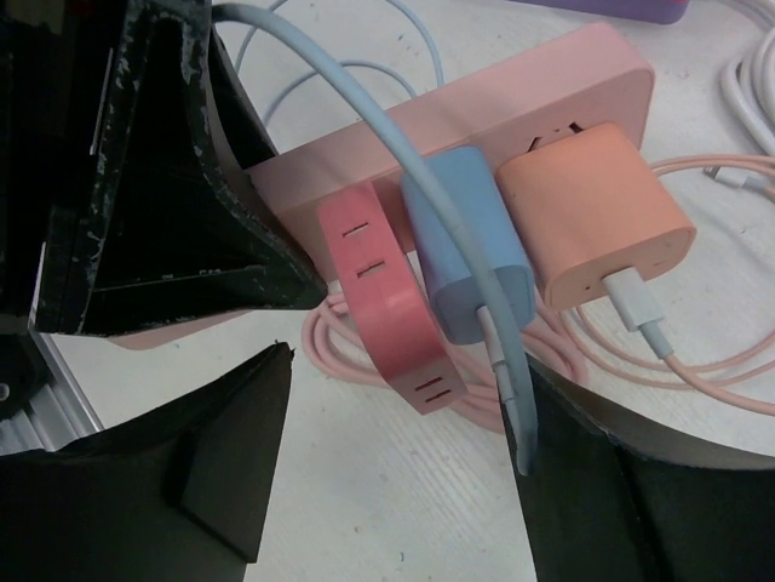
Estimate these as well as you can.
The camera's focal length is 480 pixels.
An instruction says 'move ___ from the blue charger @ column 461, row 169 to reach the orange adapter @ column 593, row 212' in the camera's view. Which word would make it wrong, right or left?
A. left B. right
A. left
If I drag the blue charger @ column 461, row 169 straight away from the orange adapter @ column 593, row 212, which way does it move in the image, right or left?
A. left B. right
A. left
